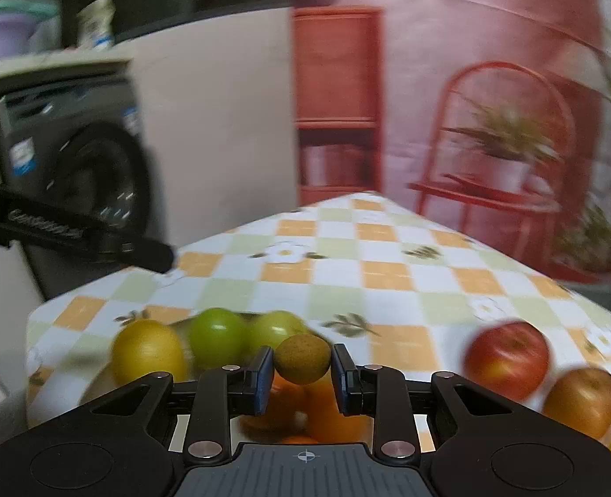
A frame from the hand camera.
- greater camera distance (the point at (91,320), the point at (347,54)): the point at (347,54)
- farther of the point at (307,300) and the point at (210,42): the point at (210,42)
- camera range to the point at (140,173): 1.052 m
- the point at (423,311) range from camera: 0.294 m
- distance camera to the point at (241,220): 1.216 m
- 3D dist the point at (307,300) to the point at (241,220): 0.948 m
